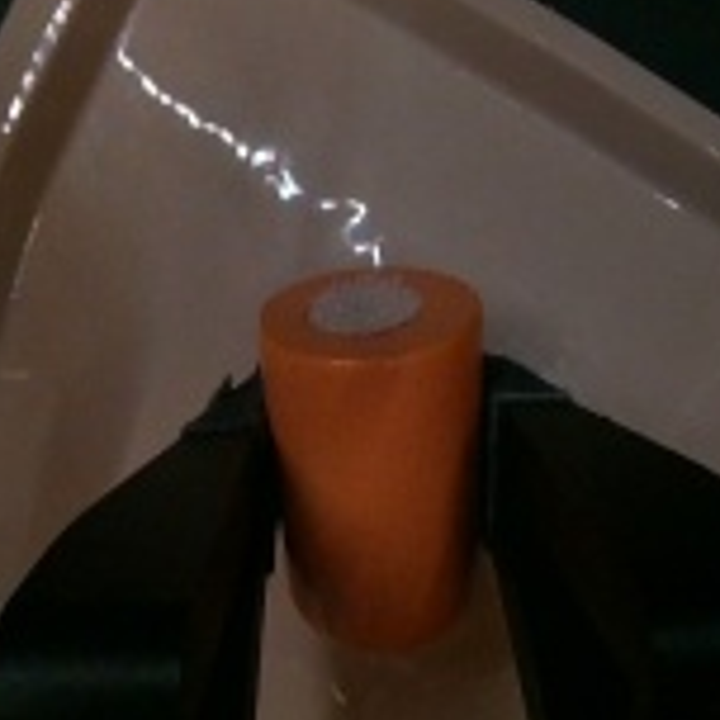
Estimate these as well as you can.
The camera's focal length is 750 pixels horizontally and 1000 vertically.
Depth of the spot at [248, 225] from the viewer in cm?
15.3 cm

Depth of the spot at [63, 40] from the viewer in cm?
14.4 cm

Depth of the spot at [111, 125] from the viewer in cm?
15.3 cm

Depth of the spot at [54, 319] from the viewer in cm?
15.4 cm

